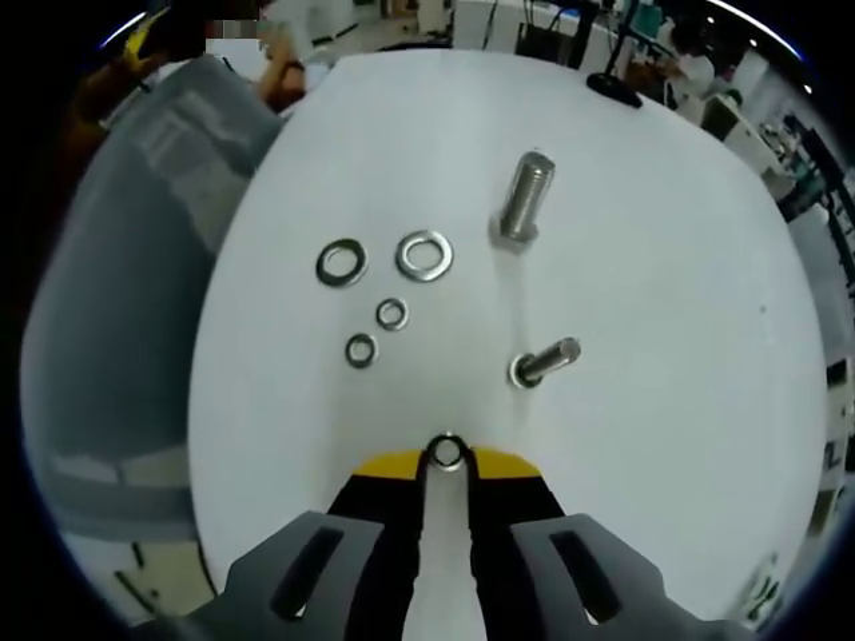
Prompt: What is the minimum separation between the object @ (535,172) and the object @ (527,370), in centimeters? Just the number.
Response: 6.9

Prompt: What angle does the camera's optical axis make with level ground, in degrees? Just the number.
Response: 71

